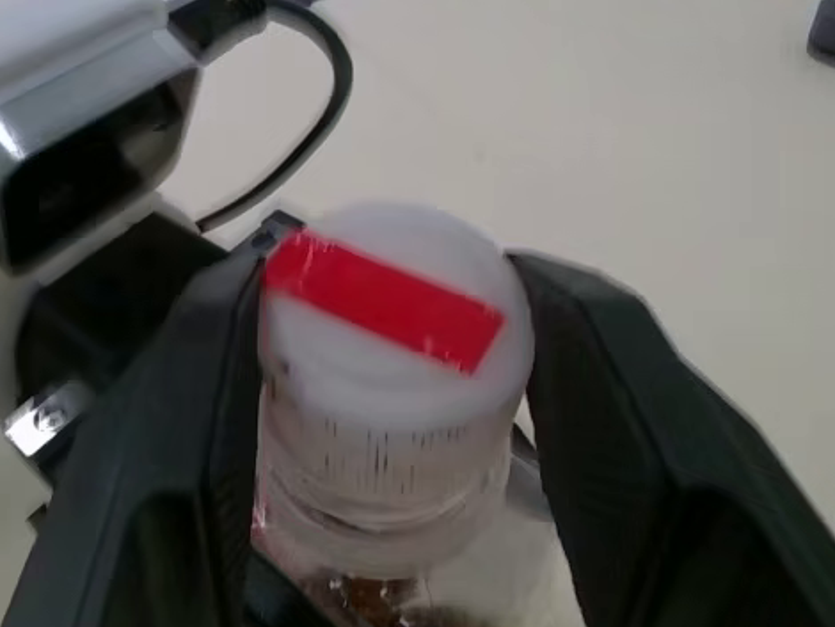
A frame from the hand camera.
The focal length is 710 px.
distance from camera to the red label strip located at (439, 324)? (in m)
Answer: The red label strip located at (439, 324) sits about 0.08 meters away.
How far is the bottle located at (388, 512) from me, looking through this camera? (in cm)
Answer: It's about 9 centimeters away.
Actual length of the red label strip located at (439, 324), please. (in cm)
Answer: It comes to about 3 centimeters.
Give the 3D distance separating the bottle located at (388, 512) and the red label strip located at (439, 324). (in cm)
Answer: Estimated: 3 centimeters.
